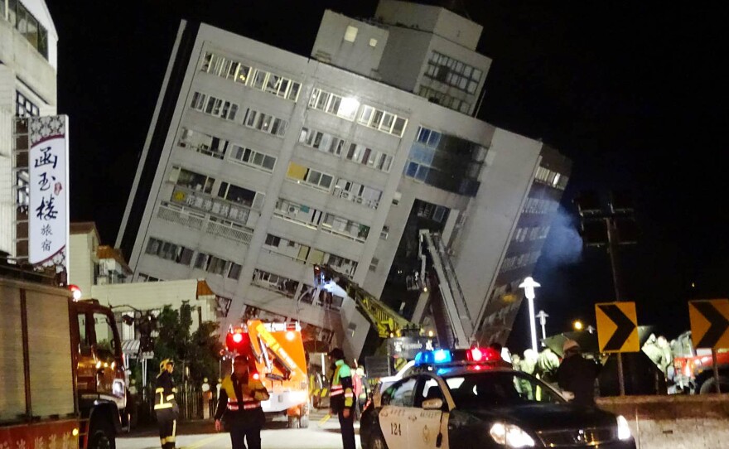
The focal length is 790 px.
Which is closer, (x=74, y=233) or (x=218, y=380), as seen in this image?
(x=218, y=380)

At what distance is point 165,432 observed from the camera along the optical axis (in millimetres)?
13516

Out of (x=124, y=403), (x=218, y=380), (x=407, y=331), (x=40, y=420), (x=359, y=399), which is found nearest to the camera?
(x=40, y=420)

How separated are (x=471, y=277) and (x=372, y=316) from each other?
3083 centimetres

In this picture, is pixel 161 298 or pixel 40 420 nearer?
pixel 40 420

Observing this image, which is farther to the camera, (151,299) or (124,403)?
(151,299)

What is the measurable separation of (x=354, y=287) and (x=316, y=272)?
7.04ft

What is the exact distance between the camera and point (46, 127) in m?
22.6

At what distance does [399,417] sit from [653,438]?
11.2 feet

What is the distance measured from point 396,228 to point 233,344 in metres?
33.3

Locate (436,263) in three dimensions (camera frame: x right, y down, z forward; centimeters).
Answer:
(268, 146, 2928)

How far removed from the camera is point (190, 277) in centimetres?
5212

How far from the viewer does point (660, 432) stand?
10.3 metres

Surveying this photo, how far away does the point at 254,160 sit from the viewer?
51469mm

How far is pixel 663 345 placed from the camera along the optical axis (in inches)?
936

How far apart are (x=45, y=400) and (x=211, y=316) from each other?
3473 centimetres

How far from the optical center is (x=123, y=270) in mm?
47594

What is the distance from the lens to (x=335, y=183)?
52.5 metres

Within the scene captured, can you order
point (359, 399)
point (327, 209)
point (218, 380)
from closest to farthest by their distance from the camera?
point (359, 399) < point (218, 380) < point (327, 209)

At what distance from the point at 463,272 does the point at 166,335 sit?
92.8ft

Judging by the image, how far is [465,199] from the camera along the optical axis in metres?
55.0

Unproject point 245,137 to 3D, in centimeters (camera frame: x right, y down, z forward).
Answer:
(-769, -560, 5119)

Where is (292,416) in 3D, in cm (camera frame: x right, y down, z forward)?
(-176, 465, 1917)
